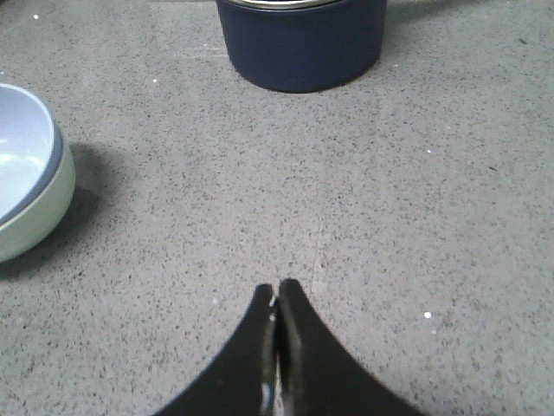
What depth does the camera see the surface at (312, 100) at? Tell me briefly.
15.6 in.
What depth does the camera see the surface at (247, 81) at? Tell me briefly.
16.7 in.
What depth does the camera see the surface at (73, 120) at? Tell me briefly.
16.4 in.
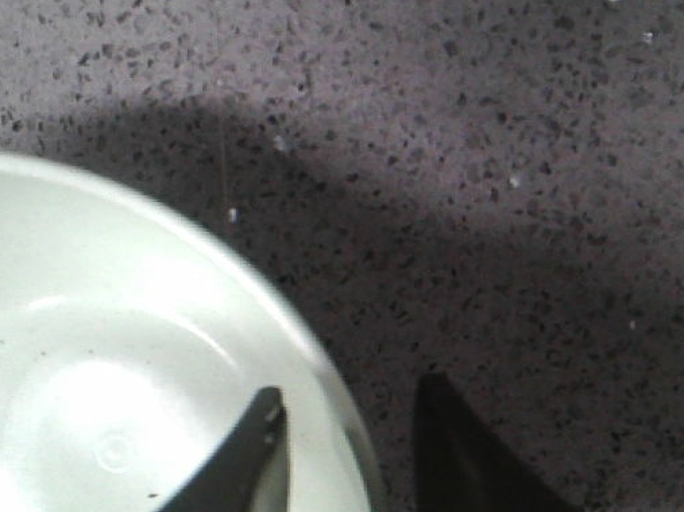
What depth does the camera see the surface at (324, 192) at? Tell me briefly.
6.0 in.
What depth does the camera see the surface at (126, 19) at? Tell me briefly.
6.0 in.
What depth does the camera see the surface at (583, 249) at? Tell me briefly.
5.8 in.
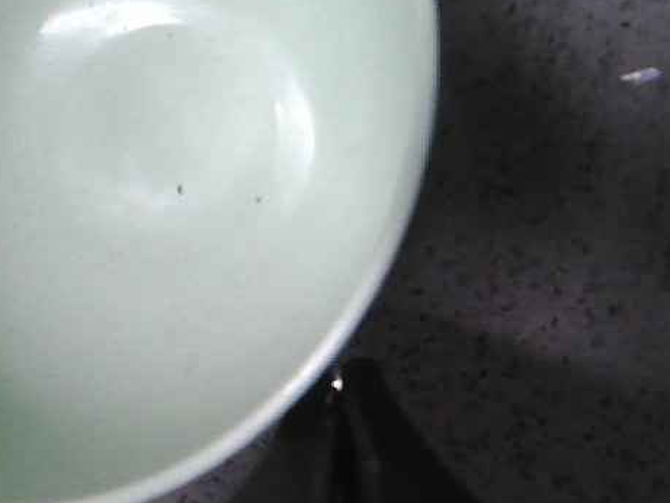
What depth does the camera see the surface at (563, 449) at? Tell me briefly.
5.6 in.
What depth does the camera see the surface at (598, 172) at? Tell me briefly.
5.7 in.
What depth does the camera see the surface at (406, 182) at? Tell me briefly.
3.9 in.
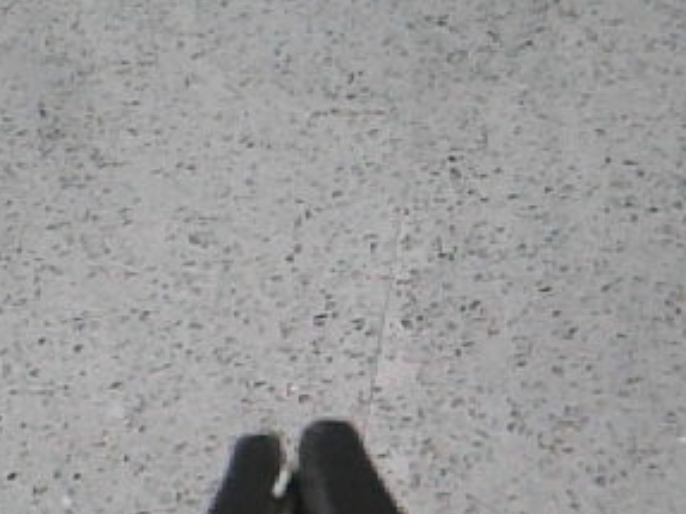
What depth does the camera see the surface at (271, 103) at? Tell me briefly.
14.2 in.
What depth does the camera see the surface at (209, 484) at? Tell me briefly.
10.8 in.
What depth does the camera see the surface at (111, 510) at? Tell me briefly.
10.7 in.
